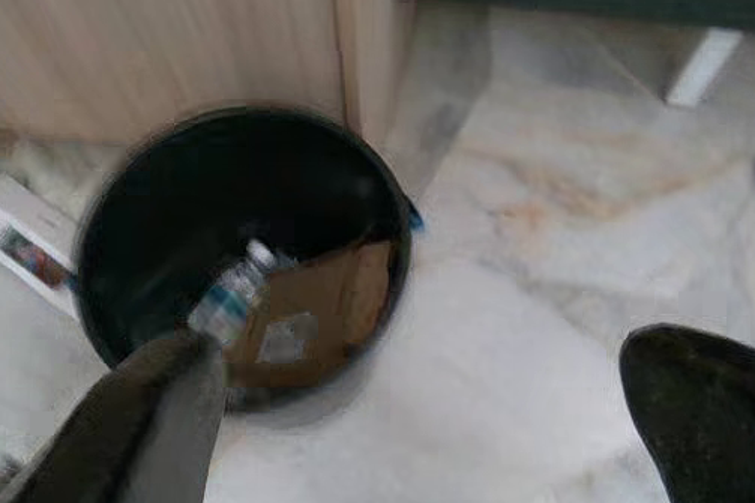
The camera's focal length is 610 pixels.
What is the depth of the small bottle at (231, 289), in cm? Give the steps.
Real size ~ 5.3 cm
Edge pixels: (217, 279), (252, 305)
Apparent size = sqrt((252 - 217)**2 + (305 - 279)**2) = 44 px
Distance = focal length * real size / apparent size = 610 * 5.3 / 44 = 73.5 cm
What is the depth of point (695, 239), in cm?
76.4
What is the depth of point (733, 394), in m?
0.07
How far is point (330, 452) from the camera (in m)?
0.70
